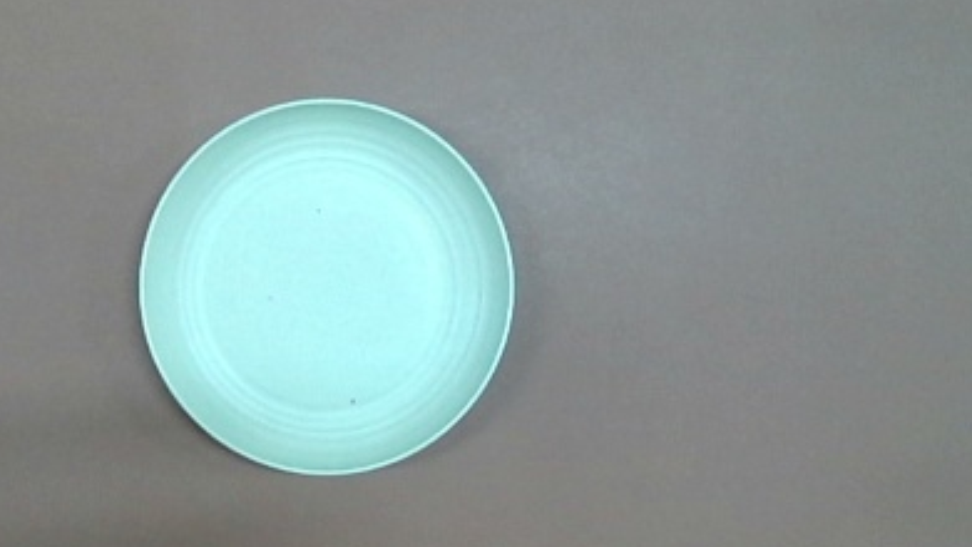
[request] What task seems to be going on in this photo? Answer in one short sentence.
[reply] No task is clearly under way, as nothing is being gripped or moved in view.
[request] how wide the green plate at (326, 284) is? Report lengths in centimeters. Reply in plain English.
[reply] Looks like 22.9 centimetres.
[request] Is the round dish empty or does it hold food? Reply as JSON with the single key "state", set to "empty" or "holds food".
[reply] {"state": "empty"}
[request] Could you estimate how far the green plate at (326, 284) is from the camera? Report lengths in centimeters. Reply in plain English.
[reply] Around 59.8 centimetres.
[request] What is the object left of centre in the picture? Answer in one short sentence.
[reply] It is a round, pale mint-green plate.
